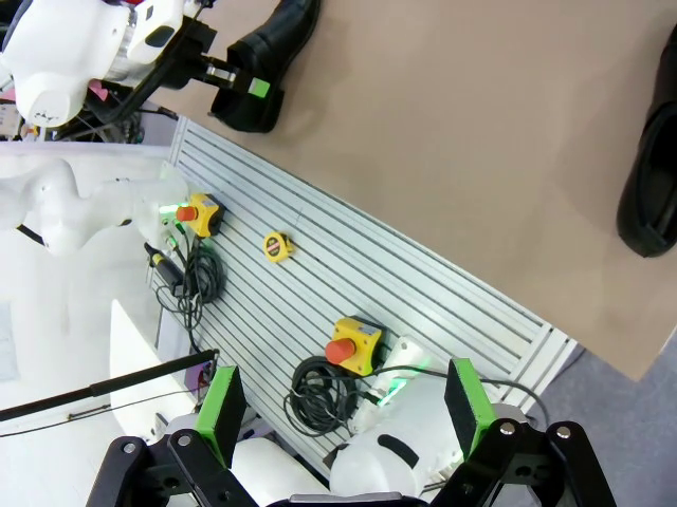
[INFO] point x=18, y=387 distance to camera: 163 cm
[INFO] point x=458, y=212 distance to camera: 42 cm
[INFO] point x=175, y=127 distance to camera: 234 cm
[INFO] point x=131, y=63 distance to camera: 33 cm
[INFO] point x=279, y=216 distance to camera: 78 cm
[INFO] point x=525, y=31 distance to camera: 34 cm
